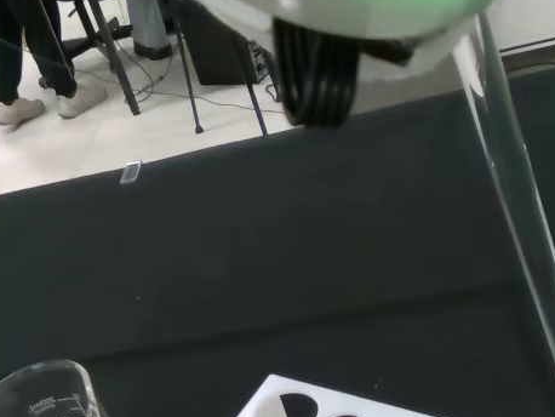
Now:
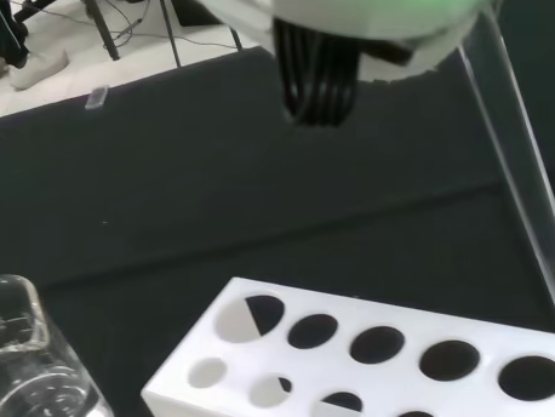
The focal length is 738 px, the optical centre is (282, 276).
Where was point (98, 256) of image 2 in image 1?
[133, 331]
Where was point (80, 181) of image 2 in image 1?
[115, 255]
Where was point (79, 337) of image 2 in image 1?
[115, 412]
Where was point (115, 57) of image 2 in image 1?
[136, 112]
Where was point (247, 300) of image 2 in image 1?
[282, 397]
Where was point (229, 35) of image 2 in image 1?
[247, 97]
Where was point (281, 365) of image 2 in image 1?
out of view
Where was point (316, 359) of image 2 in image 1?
out of view
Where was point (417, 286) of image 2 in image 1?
[433, 380]
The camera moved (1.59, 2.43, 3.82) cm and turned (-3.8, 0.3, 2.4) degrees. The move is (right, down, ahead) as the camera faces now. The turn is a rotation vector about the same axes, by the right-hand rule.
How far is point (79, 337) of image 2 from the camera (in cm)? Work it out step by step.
Same point in image 1: (115, 412)
Lens distortion: small
Without the rotation = (115, 412) rotated by (3.8, -0.3, -2.4) degrees = (117, 369)
Shift in x = 117 − 79 = 38 px
Pixels from centre = 117 − 282 = -165 px
Depth = (focal length × move right − pixels from centre × move ahead) ÷ shift = (738 × 1.59 − (-165) × 3.82) ÷ 38 = (1173.42 − (-630.3)) ÷ 38 = 1803.72 ÷ 38 = 47.5 cm
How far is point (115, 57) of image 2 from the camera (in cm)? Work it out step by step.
Same point in image 1: (136, 112)
Lens distortion: small
Without the rotation = (136, 112) rotated by (3.8, -0.3, -2.4) degrees = (122, 66)
Shift in y = 66 − 57 = 9 px, too small to triangulate
Depth by eye ≈ 302.3 cm
